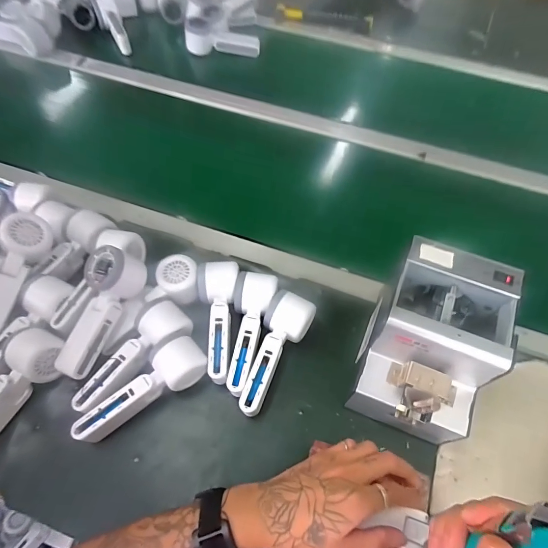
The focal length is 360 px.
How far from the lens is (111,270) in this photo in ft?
1.461

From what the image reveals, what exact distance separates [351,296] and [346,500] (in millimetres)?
295

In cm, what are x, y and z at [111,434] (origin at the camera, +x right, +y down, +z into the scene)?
(-19.6, 19.6, 41.3)

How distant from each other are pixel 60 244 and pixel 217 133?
824 millimetres

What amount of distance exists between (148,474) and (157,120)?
103.2cm

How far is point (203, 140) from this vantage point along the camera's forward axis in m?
1.214

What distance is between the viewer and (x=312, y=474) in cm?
31.8

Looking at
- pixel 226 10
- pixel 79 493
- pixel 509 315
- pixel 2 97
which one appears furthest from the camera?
pixel 2 97

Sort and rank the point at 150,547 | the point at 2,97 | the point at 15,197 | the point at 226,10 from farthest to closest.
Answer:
the point at 2,97, the point at 226,10, the point at 15,197, the point at 150,547

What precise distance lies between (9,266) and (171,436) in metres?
0.296

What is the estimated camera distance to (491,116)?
0.984 m

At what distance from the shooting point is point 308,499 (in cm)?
29.5

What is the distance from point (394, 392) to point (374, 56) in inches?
35.34

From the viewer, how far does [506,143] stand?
1005 mm

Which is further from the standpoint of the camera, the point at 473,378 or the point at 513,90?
the point at 513,90

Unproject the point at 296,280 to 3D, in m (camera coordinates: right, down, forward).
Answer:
(0.034, 0.013, 0.537)

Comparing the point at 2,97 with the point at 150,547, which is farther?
the point at 2,97

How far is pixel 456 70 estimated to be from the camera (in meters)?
0.949

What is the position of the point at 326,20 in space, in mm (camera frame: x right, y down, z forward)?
(130, -612, 966)

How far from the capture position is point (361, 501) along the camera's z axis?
0.289 metres

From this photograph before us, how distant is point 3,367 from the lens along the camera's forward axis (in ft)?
1.386

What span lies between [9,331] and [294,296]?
35.5 centimetres

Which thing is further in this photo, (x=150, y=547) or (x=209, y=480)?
(x=209, y=480)
